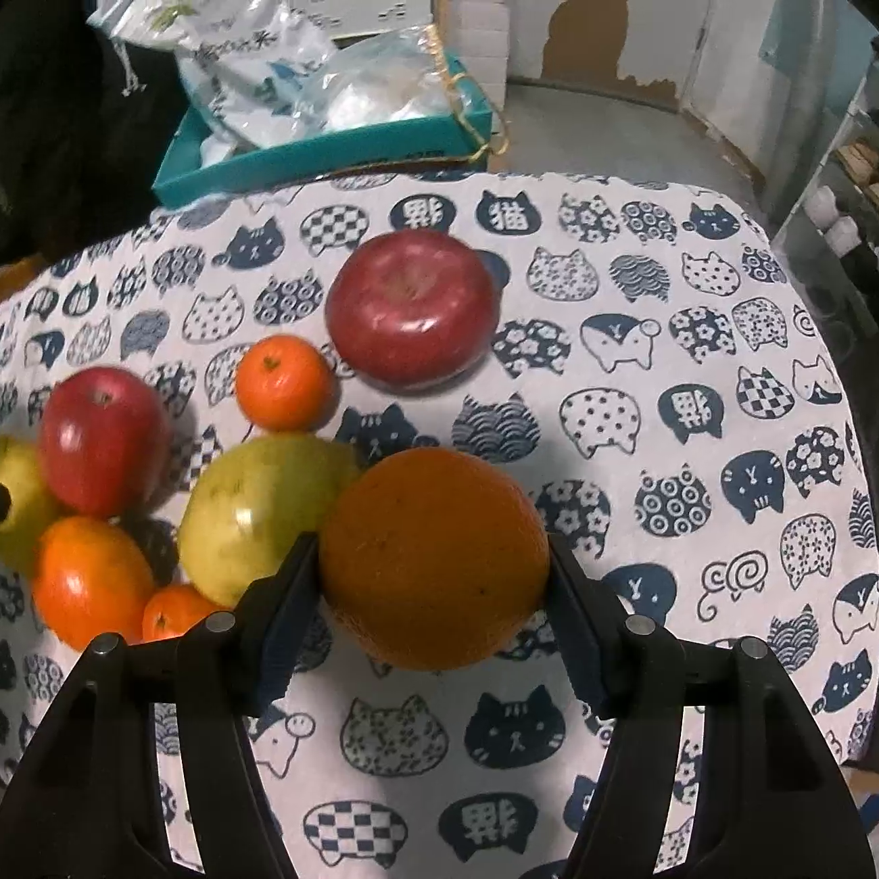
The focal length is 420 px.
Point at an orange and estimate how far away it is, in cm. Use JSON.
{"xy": [434, 548], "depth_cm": 9.1}
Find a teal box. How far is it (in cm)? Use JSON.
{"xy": [182, 181], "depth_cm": 29.9}
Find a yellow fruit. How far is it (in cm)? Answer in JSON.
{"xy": [269, 489], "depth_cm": 12.7}
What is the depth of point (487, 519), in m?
0.096
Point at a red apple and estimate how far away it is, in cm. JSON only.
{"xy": [412, 312], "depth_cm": 14.9}
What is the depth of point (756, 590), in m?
0.144
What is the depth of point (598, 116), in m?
0.969
